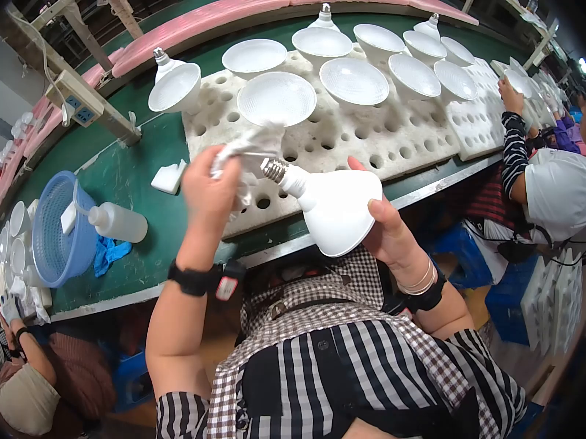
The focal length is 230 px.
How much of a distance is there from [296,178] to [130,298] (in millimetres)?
412

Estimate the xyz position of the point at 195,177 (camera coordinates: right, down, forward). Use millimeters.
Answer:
(-115, -49, 244)

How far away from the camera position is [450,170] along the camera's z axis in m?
0.41

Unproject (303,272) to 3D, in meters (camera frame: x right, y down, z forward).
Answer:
(0.028, 0.133, 0.553)

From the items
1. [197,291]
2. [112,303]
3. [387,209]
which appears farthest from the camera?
[112,303]

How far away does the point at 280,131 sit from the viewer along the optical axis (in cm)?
28.1

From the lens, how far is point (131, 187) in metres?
0.40

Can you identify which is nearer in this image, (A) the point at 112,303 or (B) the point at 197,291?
(B) the point at 197,291

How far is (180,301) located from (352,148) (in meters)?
0.36

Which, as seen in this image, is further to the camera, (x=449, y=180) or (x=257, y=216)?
(x=449, y=180)

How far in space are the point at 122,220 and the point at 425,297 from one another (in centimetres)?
49.4

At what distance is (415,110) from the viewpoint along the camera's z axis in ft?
1.30

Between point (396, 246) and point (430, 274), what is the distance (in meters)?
0.08

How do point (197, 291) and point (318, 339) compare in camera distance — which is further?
point (197, 291)

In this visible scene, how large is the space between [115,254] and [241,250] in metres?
0.29

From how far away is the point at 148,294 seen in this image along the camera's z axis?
35.6 centimetres

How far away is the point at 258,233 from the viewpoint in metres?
0.38

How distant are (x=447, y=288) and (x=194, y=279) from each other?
0.35m

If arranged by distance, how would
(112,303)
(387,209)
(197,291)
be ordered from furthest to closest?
(112,303)
(197,291)
(387,209)

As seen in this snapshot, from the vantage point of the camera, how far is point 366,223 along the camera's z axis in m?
0.23

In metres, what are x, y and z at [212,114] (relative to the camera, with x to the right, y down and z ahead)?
(-0.156, -0.211, 0.391)

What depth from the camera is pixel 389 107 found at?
1.288 ft

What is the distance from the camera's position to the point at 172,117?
0.43 meters
